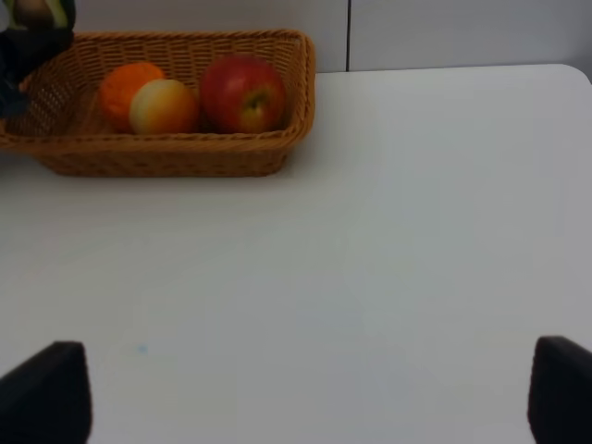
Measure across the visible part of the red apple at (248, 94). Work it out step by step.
Real size ~ 8.3 cm
Opposite edges: (201, 94), (286, 94)
Size in the image = 286 - 201 = 85 px
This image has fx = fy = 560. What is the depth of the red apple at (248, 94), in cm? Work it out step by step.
Depth = focal length * real size / size in the image = 560 * 8.3 / 85 = 54.7 cm
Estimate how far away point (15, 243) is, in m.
0.51
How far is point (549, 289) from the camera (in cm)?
45.5
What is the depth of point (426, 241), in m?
0.49
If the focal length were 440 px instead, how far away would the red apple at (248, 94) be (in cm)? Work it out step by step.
Depth = focal length * real size / size in the image = 440 * 8.3 / 85 = 43.0 cm
